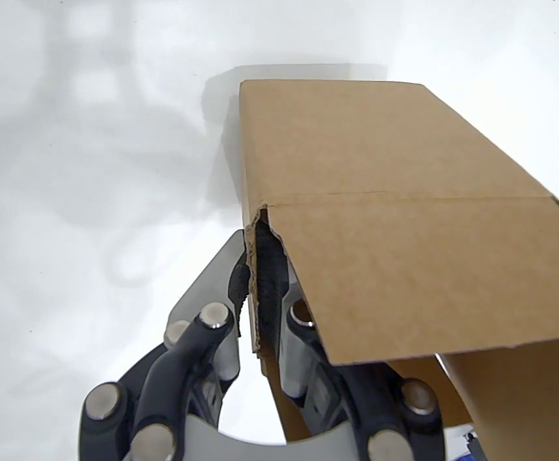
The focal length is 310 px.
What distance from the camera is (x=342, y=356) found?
60 millimetres

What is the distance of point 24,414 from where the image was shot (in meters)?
0.240

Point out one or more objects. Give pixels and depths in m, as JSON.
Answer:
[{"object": "carton", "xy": [396, 218], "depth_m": 0.081}]

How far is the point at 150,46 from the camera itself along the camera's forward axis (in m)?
0.128

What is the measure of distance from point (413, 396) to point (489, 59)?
190 millimetres

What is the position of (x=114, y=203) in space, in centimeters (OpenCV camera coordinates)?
(-8.7, -1.4, 16.2)

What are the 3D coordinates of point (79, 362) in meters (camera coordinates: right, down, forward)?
(-0.147, 0.096, 0.222)

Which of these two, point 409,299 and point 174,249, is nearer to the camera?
point 409,299

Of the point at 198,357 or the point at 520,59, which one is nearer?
the point at 198,357

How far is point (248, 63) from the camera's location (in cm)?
14.2

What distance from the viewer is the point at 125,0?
117mm

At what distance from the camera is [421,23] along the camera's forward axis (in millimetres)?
151

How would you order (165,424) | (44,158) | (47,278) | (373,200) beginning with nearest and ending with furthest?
(165,424) → (373,200) → (44,158) → (47,278)

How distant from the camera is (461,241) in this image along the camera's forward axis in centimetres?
7.7

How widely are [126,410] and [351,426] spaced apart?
0.050 metres

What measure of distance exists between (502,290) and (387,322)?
29 mm

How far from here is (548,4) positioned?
0.525 feet

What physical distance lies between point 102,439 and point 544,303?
0.100 metres
